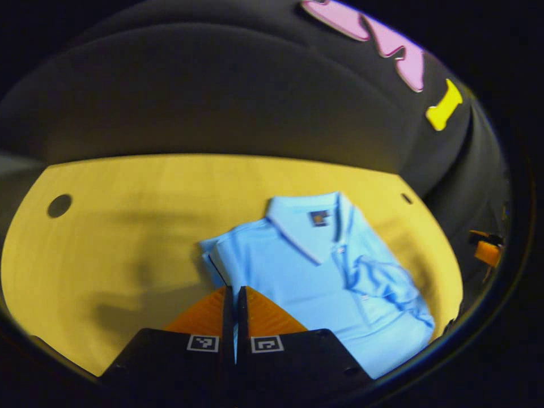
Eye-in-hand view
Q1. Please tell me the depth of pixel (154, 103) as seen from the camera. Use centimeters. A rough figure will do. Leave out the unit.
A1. 16

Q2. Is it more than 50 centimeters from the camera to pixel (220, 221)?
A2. No.

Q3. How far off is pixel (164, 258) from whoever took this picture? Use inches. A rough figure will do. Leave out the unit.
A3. 7

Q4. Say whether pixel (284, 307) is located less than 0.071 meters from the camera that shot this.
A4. No.

